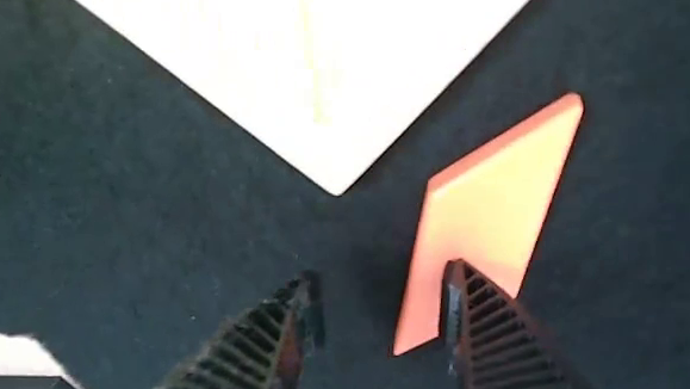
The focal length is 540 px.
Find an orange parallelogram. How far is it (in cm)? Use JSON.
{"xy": [485, 204], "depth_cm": 12.6}
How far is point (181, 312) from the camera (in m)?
0.151
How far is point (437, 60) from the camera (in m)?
0.110
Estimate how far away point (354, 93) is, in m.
0.114
